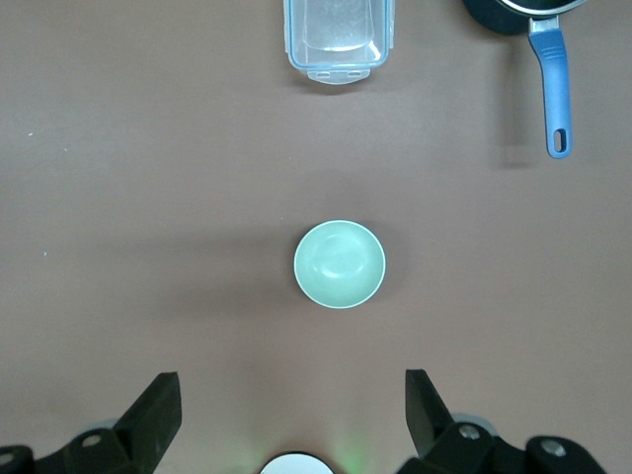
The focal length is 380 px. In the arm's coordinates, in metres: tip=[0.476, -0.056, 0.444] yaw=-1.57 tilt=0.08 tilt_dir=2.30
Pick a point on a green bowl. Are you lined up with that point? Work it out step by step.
Green bowl: pixel (339, 257)
Going straight down, the gripper lands at: (326, 229)
Error right in the picture ≈ 0.020 m
Error up in the picture ≈ -0.046 m
Picture right, in the arm's axes = (cos(yaw), sin(yaw)) = (cos(-1.57), sin(-1.57)) = (0.001, -1.000)
Picture up, in the arm's axes = (-sin(yaw), cos(yaw)) = (1.000, 0.001)
Move = error right · picture right + error up · picture up = 0.020 · (0.001, -1.000) + (-0.046) · (1.000, 0.001) = (-0.046, -0.020) m
Target = tip + move = (0.476, -0.056) + (-0.046, -0.020) = (0.430, -0.076) m
Length of the move = √((-0.046)² + (-0.020)²) = 0.050 m
Lined up (within 0.02 m)? 0.050 ≥ 0.02, so no
